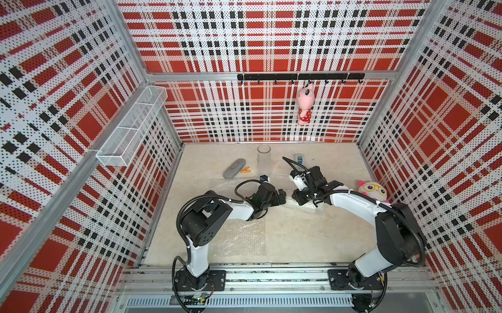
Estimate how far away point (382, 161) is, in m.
1.07
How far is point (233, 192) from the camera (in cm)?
81.4
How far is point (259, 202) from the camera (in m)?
0.75
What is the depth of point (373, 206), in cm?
50.9
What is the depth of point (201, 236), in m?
0.48
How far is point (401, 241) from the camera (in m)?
0.45
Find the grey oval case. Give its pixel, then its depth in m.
(234, 168), 1.074 m
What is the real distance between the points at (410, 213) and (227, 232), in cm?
69.2
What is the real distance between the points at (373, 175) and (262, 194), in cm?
76.4
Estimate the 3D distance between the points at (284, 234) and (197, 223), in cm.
48.7
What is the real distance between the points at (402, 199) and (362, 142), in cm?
43.9
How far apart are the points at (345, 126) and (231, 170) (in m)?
0.75
